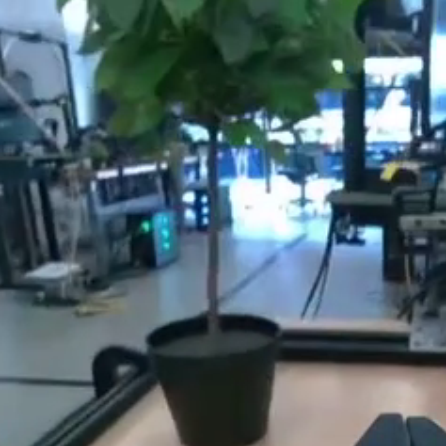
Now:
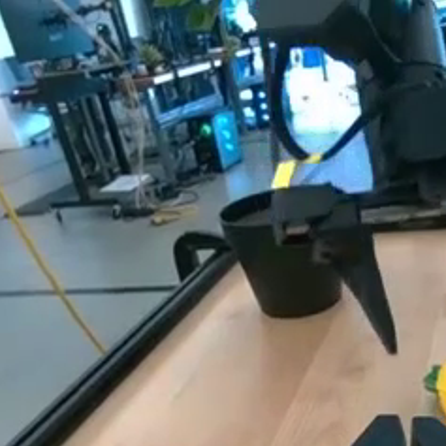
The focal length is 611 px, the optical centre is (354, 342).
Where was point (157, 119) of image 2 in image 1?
[95, 211]
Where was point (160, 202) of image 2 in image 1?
[88, 293]
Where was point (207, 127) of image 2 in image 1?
[147, 224]
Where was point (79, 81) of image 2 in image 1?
[21, 168]
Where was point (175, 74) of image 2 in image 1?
[120, 171]
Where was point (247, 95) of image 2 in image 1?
[190, 197]
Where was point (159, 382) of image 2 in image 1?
out of view
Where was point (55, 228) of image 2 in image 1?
out of view
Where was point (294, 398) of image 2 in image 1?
out of view
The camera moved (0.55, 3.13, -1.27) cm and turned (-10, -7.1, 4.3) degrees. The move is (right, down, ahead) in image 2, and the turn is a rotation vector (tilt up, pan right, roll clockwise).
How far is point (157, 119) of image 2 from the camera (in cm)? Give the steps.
In image 1: (95, 211)
Lens distortion: small
Without the rotation = (95, 211) rotated by (10, 7.1, -4.3) degrees = (157, 120)
Parallax in y = 120 − 119 = 1 px, too small to triangulate
Depth ≈ 465.6 cm
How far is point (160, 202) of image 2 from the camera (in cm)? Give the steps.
In image 1: (88, 293)
Lens distortion: small
Without the rotation = (88, 293) rotated by (10, 7.1, -4.3) degrees = (162, 205)
Parallax in y = 205 − 202 = 3 px, too small to triangulate
Depth ≈ 450.7 cm
